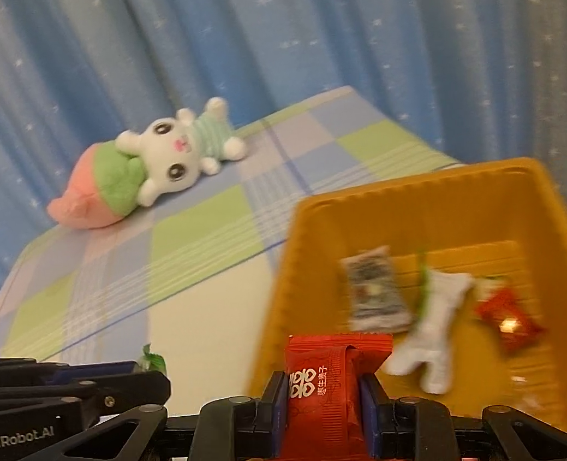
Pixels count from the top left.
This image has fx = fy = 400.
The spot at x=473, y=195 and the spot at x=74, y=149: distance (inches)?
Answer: ~32.4 in
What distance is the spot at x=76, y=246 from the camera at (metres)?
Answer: Approximately 0.676 m.
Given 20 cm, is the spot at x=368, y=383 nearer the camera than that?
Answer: Yes.
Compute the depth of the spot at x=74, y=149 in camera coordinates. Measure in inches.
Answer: 32.5 in, roughly.
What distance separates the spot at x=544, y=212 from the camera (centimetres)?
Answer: It's roughly 25.5 cm from the lens.
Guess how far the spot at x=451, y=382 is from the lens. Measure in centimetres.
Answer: I'd say 24.5 cm.
